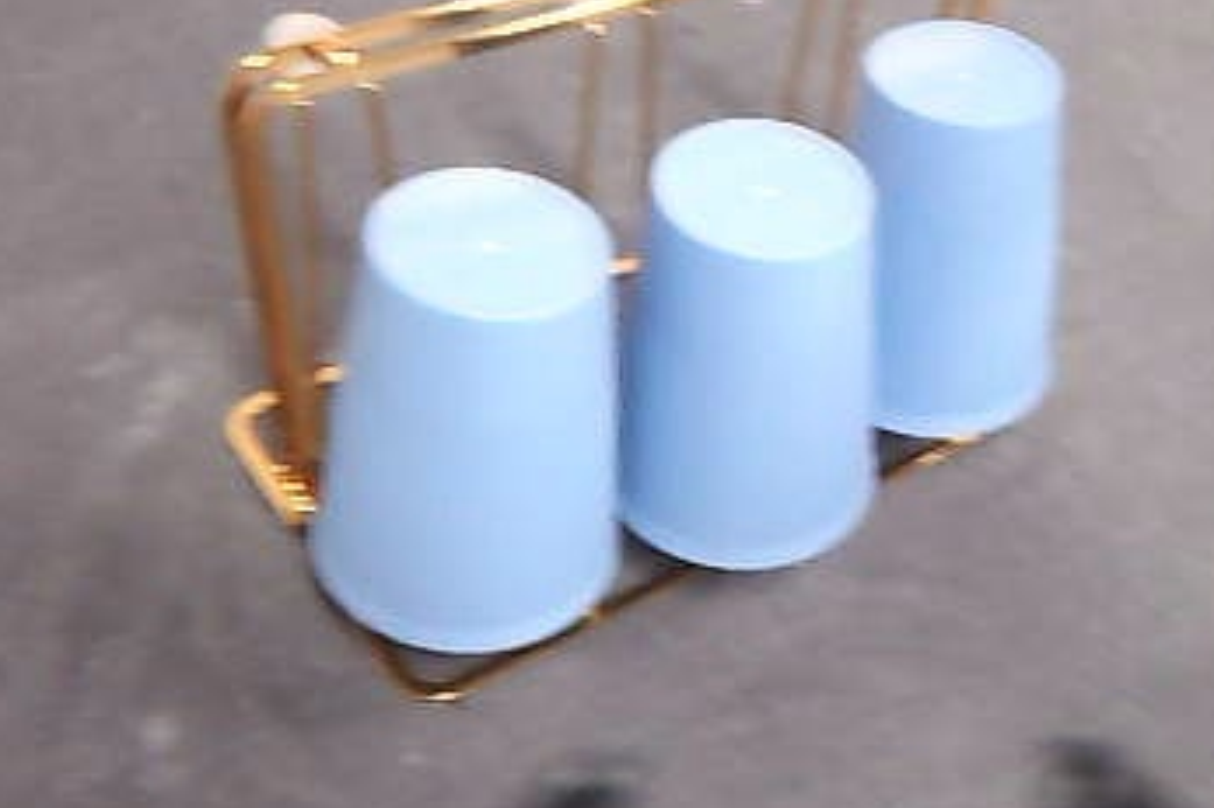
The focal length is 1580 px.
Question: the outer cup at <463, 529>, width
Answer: Maybe 7.0 centimeters.

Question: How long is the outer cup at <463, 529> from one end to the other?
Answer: It's 12.6 centimeters long.

